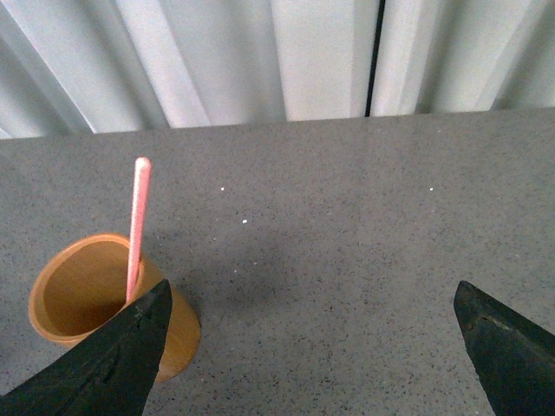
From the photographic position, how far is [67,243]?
1.405 ft

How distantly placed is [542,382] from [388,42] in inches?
18.07

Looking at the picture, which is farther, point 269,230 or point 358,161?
point 358,161

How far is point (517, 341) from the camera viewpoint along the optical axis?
7.6 cm

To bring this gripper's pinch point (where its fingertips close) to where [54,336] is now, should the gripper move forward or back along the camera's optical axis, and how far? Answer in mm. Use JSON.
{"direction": "forward", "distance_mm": 116}

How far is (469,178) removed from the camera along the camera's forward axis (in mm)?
428

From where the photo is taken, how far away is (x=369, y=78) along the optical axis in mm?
501

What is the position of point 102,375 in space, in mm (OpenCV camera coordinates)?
(-34, 32, 67)

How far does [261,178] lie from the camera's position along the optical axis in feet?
1.52

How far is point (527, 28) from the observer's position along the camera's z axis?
0.43 metres

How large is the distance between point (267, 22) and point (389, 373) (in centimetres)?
42.3

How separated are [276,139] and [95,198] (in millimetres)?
266

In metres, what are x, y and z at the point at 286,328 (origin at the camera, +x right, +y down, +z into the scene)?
(0.009, 0.113, 0.335)

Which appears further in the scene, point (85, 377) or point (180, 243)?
point (180, 243)

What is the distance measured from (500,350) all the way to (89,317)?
290mm

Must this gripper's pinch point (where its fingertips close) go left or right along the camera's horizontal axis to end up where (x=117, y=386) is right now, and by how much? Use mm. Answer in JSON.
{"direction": "left", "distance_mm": 42}

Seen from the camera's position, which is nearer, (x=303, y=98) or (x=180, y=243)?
(x=180, y=243)

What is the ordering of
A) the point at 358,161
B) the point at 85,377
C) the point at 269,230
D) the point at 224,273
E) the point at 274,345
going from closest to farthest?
1. the point at 85,377
2. the point at 274,345
3. the point at 224,273
4. the point at 269,230
5. the point at 358,161

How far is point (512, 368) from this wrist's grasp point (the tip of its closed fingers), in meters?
0.05

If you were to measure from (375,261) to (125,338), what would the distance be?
32.8cm

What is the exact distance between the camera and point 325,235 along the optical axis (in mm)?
397

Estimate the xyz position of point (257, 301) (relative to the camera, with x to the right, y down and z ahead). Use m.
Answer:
(-0.021, 0.092, 0.356)

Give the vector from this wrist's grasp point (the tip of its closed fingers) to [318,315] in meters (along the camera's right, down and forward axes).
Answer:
(0.032, 0.080, 0.240)

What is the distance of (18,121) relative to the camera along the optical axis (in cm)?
55.5

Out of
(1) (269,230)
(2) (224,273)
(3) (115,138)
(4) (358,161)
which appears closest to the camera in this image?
(2) (224,273)

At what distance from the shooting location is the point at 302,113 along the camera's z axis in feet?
1.73

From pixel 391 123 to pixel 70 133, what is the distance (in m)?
0.56
